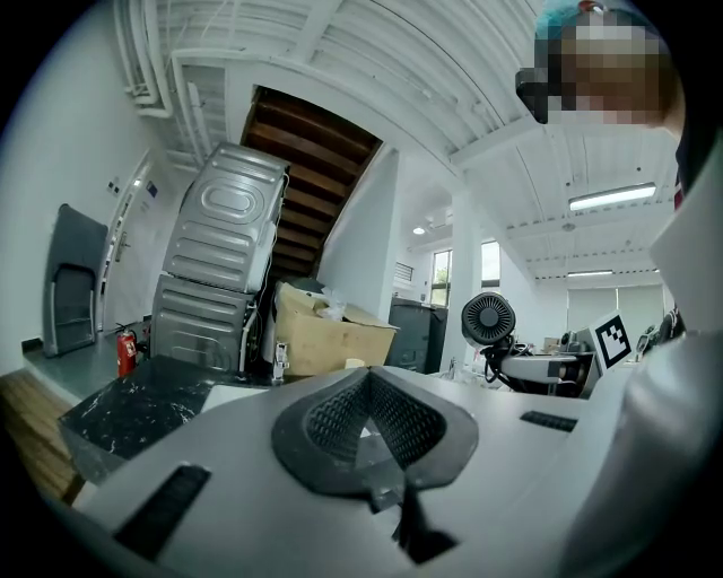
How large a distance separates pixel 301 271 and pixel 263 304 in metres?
0.970

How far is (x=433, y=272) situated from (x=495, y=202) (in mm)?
1945

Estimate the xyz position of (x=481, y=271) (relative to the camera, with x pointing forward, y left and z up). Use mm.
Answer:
(1533, -1203, 159)

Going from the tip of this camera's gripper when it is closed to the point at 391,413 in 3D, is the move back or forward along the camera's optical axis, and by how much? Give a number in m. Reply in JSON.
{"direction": "back", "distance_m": 0.029}

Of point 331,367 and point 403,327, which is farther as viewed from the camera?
point 403,327

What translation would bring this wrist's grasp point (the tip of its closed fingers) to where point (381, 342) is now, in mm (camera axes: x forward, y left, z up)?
(742, -83, -234)

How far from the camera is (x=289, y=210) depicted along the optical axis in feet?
6.064

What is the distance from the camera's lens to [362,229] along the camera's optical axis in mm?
1650

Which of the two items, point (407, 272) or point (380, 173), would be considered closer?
point (380, 173)

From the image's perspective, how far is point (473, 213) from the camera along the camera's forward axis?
1.554m

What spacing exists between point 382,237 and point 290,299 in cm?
81.5

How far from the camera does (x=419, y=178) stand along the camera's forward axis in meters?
2.020

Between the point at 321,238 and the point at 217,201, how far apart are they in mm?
1585

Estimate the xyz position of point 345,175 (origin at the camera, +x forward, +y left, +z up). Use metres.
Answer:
(1.626, 0.198, 1.194)

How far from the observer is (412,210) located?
2776mm

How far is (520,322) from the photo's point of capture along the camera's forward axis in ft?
11.154

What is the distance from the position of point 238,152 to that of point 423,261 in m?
3.717

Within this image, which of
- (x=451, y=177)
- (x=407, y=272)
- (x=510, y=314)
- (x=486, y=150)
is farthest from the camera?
(x=407, y=272)

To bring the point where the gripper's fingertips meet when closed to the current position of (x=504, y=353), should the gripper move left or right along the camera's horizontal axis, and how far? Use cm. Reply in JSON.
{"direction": "right", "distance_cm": 18.6}

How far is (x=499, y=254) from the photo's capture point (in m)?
3.381

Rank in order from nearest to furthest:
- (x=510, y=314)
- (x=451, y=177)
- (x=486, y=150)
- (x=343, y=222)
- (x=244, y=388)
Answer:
(x=510, y=314) < (x=244, y=388) < (x=486, y=150) < (x=451, y=177) < (x=343, y=222)

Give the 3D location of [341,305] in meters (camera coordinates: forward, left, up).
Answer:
(0.916, 0.119, -0.100)

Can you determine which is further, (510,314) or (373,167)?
(373,167)

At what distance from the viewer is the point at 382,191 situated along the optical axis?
1456mm

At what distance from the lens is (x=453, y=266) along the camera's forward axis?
1639 millimetres

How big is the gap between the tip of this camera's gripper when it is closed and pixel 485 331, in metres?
0.185

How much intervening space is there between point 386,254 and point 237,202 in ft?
3.243
